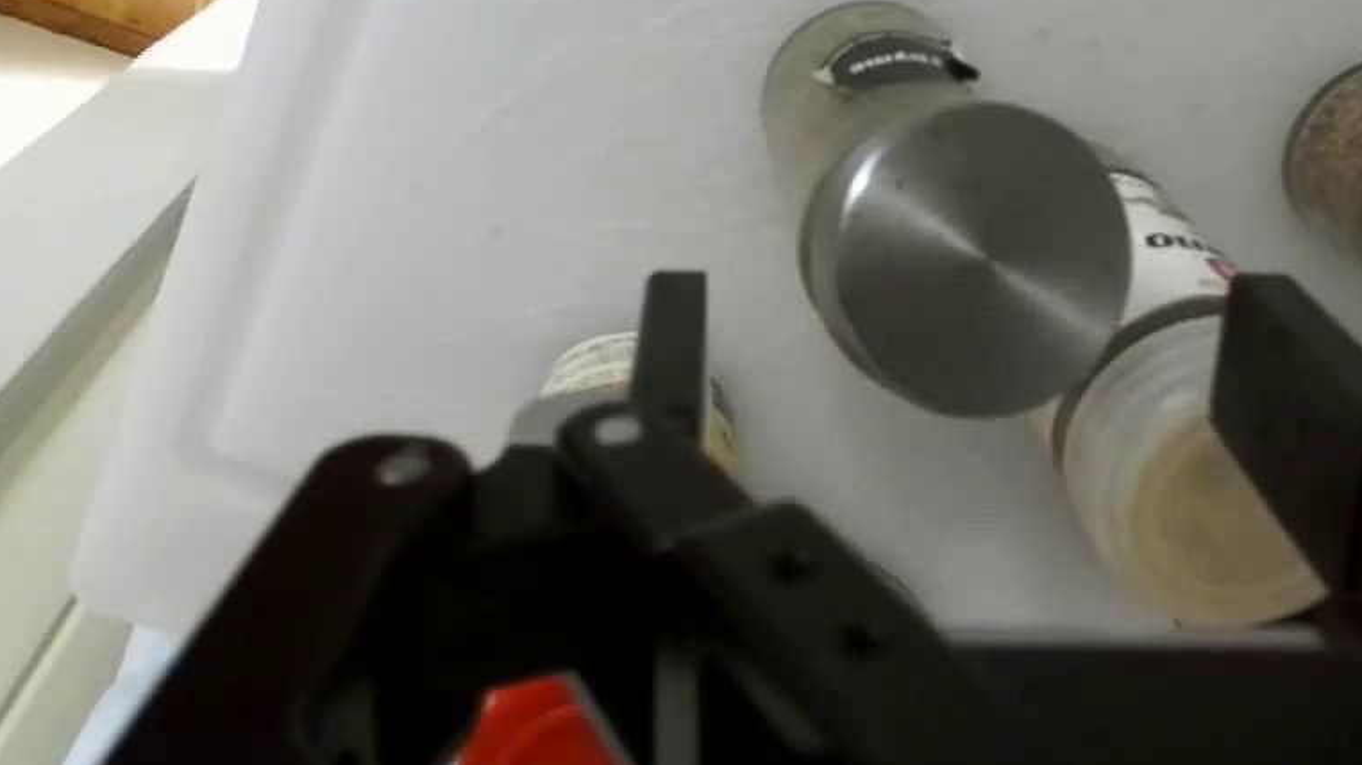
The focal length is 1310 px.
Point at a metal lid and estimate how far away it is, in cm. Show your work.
Pixel: (967, 236)
Edges: (821, 312), (1121, 212)
Apparent size = √((1121 - 821)² + (312 - 212)²) = 316 px
Actual size ≈ 4.4 cm
Distance = focal length · actual size / apparent size = 1310 · 4.4 / 316 = 18.2 cm
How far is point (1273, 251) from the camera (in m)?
0.29
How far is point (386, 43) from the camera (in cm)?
26.5
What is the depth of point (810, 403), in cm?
29.8
